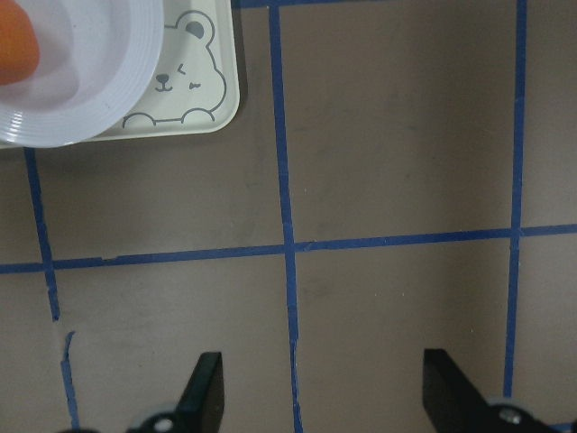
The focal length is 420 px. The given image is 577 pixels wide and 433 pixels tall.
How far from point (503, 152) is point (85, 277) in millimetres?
437

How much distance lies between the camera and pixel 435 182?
0.420 meters

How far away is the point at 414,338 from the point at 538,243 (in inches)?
6.49

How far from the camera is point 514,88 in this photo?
0.406 meters

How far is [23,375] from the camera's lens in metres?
0.432

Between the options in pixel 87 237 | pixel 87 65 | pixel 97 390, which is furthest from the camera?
pixel 97 390

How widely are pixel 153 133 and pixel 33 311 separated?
0.721 ft

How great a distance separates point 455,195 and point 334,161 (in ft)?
0.423

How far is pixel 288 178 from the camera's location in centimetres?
41.2

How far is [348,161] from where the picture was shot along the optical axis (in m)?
0.412

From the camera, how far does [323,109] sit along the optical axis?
15.81 inches

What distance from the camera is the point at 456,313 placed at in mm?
447

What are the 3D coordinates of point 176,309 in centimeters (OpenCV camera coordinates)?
(-12.1, 9.9, 42.9)

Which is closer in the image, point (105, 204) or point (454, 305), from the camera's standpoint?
point (105, 204)

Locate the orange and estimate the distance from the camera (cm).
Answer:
[13, 44], 35.1 cm

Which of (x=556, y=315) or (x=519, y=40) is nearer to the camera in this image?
(x=519, y=40)

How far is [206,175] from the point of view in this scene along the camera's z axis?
40.7cm

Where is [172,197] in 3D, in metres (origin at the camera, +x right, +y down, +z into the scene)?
(-0.119, -0.016, 0.409)
